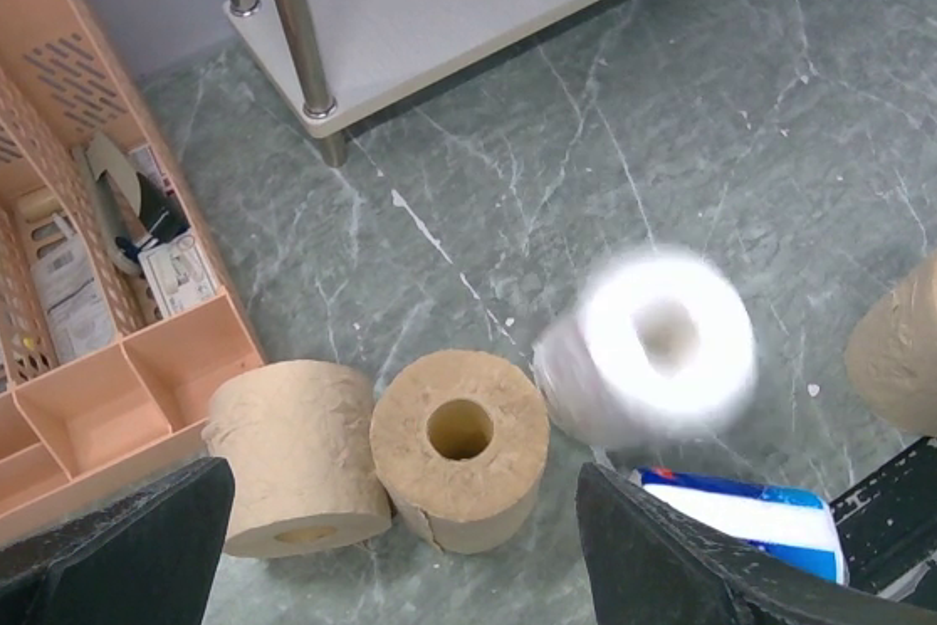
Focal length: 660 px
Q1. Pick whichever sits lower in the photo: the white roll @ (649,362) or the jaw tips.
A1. The jaw tips

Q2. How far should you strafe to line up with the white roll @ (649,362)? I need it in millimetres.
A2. 126 mm to the right

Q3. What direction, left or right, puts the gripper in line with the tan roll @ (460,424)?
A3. Right

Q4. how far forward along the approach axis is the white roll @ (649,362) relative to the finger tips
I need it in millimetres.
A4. About 185 mm

